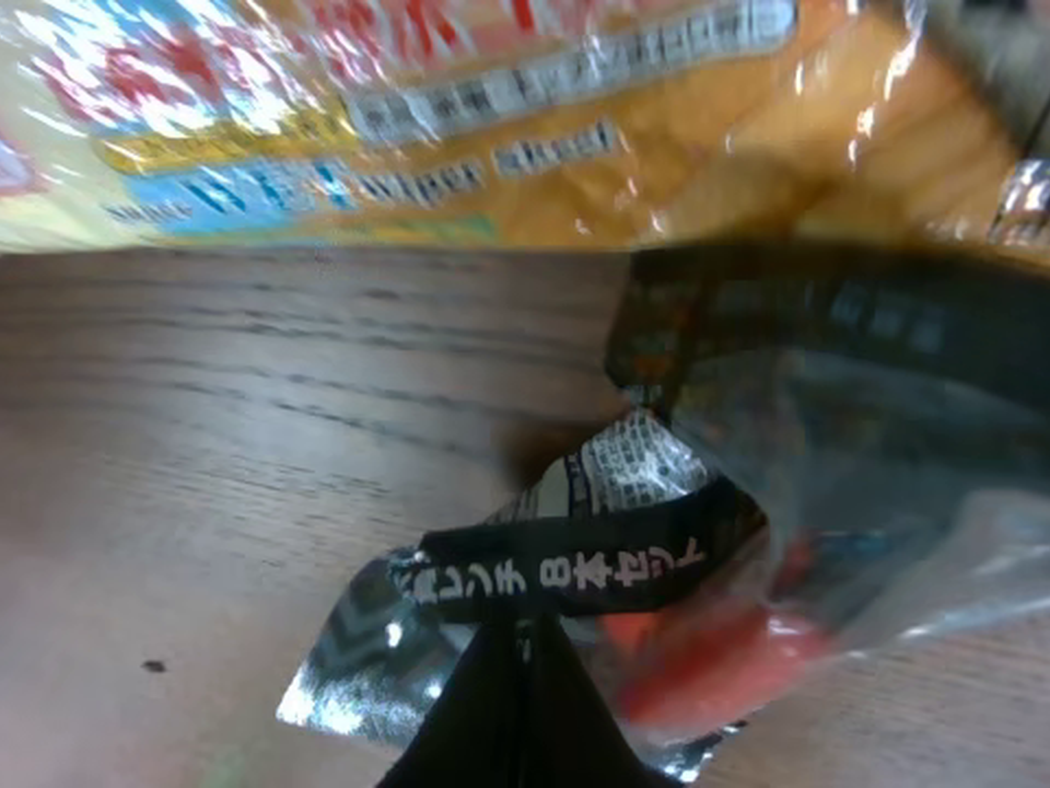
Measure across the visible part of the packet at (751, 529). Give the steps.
Actual size ≈ 5.3 cm
Edges: (751, 244), (751, 712)
Size in the image = 712 - 244 = 468 px
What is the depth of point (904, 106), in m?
0.063
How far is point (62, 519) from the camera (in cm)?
19.0
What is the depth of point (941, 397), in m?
0.066
